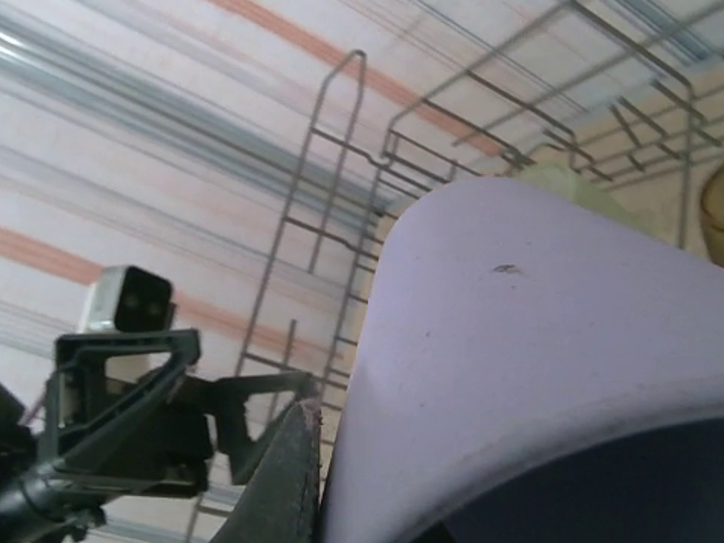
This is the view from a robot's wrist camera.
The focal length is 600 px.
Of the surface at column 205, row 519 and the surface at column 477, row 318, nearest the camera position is the surface at column 477, row 318.
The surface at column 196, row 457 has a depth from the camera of 34 cm.
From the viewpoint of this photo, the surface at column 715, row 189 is 29 cm away.
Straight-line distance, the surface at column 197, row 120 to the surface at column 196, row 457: 63 cm.
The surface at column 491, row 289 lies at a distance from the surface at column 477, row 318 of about 1 cm.
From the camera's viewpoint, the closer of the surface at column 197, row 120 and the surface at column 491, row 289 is the surface at column 491, row 289.
